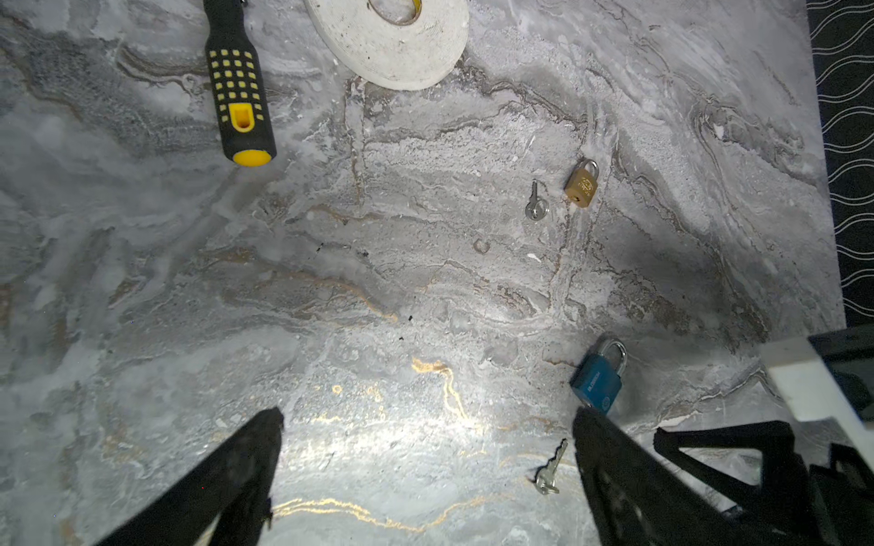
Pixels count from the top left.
Seen through the back of a slide of this image, which side holds the blue padlock at column 597, row 376, left or right?
1) right
2) left
Answer: 2) left
To push the brass padlock at column 583, row 182 away from the gripper, which side of it should your hand go on, left or right, as seen from the camera?
1) left
2) right
Answer: 1) left
Coming at the brass padlock at column 583, row 182 from the side nearest the gripper: is that from the right or left in the image?
1) left
2) right
Answer: 1) left
Turned upside down by a half turn, would the image show the blue padlock at column 597, row 376 in its left half?
1) yes
2) no
Answer: 1) yes
